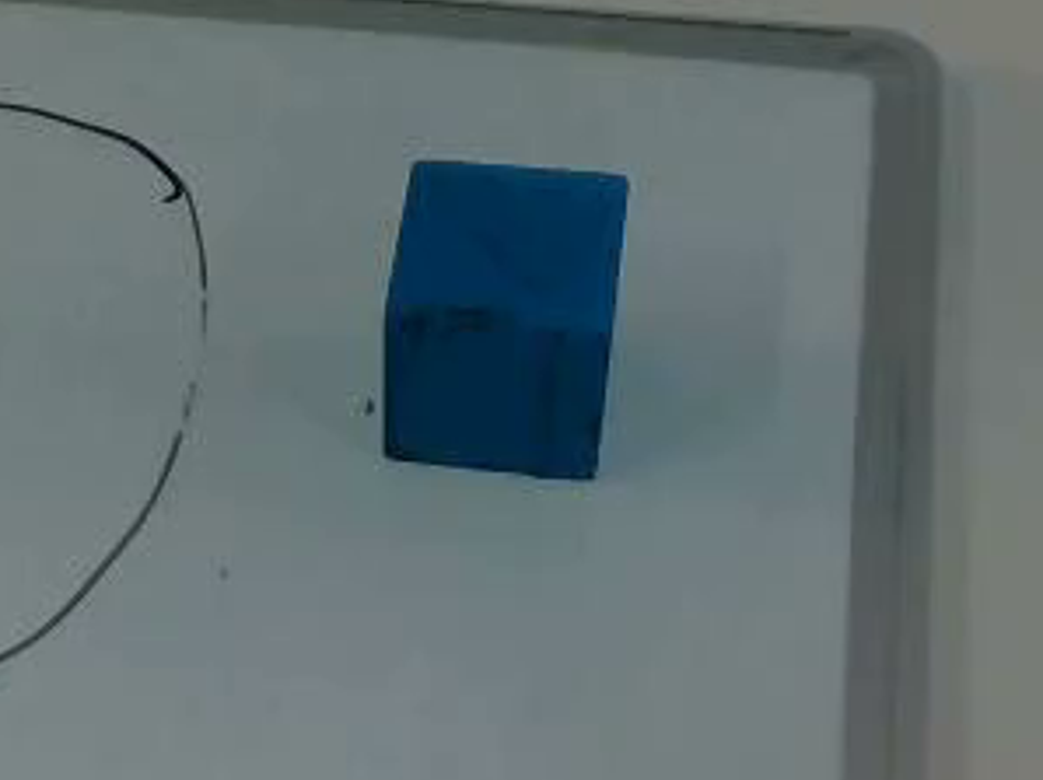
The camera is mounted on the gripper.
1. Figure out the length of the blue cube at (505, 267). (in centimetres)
6.6
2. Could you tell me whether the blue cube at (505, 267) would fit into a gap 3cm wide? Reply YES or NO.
NO
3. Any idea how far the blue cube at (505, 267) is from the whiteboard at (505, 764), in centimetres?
10.4
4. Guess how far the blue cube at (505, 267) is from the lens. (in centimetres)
45.0
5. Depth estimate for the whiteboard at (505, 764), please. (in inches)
16.9
